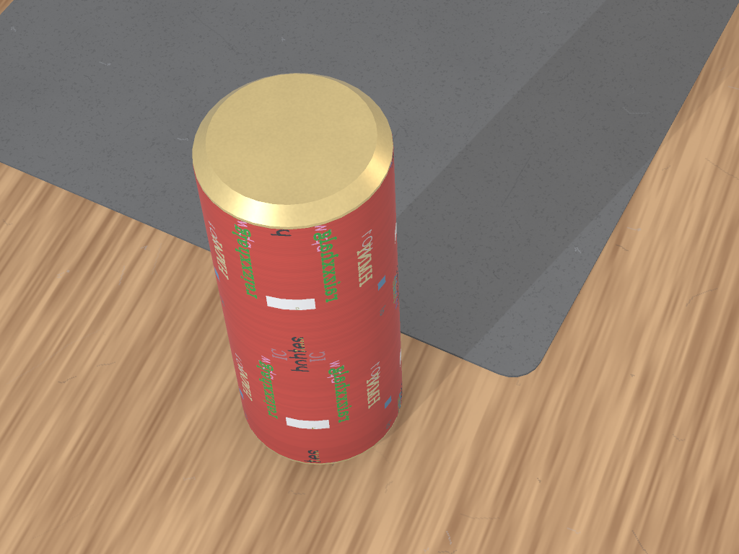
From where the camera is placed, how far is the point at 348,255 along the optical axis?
1.312ft

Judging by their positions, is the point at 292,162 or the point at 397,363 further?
the point at 397,363

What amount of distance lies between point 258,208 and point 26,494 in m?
0.16

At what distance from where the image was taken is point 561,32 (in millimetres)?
597

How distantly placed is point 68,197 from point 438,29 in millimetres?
160

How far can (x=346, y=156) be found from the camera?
15.38 inches

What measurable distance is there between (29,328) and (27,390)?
2.5 cm

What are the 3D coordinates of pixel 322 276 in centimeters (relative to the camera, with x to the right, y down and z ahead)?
(-1.2, 0.0, 40.2)

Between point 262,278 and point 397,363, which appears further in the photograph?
point 397,363

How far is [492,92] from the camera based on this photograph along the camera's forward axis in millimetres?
580

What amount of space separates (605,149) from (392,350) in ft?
0.48

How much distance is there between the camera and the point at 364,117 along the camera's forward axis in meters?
0.40

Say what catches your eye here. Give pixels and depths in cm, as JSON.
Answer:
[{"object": "can", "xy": [306, 260], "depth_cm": 39.5}]

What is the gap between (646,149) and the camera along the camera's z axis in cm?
56.1

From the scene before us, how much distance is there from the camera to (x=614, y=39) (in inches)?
23.37

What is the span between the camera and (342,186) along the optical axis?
1.263 feet

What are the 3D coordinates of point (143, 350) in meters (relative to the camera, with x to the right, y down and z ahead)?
(-0.078, 0.025, 0.518)

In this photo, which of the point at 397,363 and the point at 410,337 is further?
the point at 410,337
